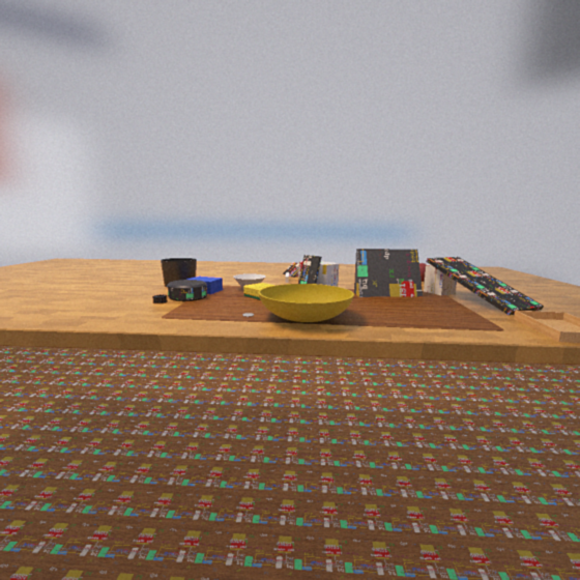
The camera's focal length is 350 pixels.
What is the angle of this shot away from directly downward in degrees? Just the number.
79
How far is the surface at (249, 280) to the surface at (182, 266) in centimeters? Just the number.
18.2
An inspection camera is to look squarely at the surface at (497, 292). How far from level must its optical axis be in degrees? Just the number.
70
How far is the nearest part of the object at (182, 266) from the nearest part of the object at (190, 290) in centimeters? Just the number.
8.0
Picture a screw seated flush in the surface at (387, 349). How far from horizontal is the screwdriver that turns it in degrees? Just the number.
0
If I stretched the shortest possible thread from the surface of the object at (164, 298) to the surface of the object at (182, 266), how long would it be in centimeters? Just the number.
14.3
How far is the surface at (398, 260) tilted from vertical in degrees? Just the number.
23
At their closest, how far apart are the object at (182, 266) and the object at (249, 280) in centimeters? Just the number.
11.4
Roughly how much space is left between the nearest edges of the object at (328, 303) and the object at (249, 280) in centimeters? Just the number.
15.4
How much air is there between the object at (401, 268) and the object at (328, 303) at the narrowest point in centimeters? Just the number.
13.9
